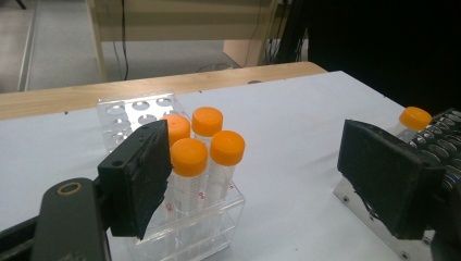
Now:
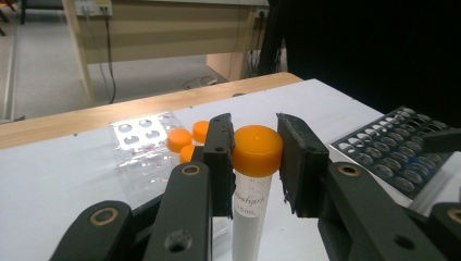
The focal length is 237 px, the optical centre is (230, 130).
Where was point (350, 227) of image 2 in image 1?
on the gripper
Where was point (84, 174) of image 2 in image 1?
[68, 159]
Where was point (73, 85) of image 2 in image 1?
[87, 63]
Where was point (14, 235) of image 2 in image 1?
out of view
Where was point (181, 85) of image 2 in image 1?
[195, 70]
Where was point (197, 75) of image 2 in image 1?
[212, 61]
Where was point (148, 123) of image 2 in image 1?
[145, 105]
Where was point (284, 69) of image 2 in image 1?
[304, 60]
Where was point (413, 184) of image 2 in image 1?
out of view
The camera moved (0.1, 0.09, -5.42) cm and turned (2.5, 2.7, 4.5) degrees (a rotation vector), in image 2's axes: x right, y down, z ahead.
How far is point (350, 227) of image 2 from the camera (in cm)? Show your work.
Match in image 1: it moves with the camera, so can't triangulate
Estimated depth ≈ 5.7 cm
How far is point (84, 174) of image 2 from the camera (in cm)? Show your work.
Match in image 1: (68, 159)
Lens distortion: small
Corrected for the turn = (68, 159) rotated by (-2.5, -2.7, -4.5) degrees = (53, 184)
Shift in x = 53 − 84 = -31 px
Pixels from centre = 53 − 230 = -177 px
Depth = (focal length × move right − pixels from centre × move ahead) / shift = (237 × 0.1 − (-177) × (-5.42)) / (-31) = (23.7 − 959.34) / (-31) = -935.64 / (-31) = 30.2 cm
